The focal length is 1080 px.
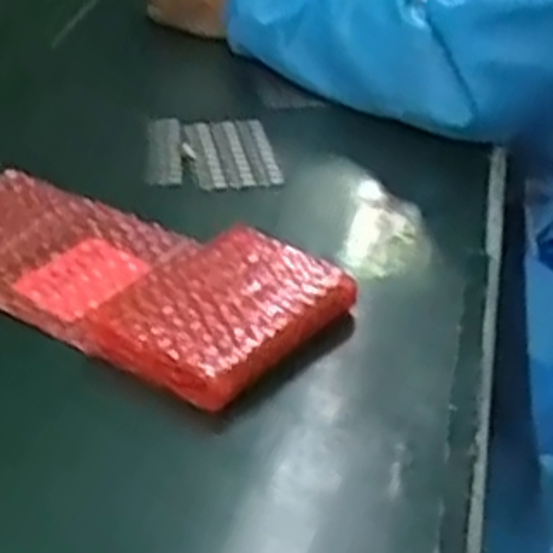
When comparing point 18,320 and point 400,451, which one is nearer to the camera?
point 400,451

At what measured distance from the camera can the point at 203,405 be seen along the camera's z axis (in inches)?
21.66

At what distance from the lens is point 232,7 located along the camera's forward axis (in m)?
0.908

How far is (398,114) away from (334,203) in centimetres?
10.6

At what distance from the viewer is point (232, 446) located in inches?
20.77

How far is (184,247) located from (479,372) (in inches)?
7.91

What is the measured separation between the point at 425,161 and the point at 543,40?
0.415ft

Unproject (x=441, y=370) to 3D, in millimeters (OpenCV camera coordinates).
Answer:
(90, 52, 586)

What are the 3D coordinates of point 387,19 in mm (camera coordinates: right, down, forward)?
(83, -189, 814)

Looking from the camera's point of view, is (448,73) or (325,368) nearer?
(325,368)

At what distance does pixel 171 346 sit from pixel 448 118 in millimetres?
334

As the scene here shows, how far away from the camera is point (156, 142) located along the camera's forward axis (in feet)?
2.599

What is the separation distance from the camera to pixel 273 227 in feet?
2.467

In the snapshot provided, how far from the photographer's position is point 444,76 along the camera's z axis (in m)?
0.768

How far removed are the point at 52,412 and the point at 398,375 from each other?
0.208 m

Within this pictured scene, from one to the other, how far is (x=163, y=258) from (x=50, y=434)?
12.5 centimetres

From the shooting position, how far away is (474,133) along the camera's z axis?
2.622 feet

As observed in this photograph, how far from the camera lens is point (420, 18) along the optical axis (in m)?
0.794

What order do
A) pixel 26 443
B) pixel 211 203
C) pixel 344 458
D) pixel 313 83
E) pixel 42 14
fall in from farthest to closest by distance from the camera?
pixel 42 14, pixel 313 83, pixel 211 203, pixel 26 443, pixel 344 458

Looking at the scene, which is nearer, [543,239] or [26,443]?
[26,443]

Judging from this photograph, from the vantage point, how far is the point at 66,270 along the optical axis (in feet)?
2.135

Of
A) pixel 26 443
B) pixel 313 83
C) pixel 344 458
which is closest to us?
pixel 344 458

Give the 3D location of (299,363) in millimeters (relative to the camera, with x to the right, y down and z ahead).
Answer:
(13, 48, 591)
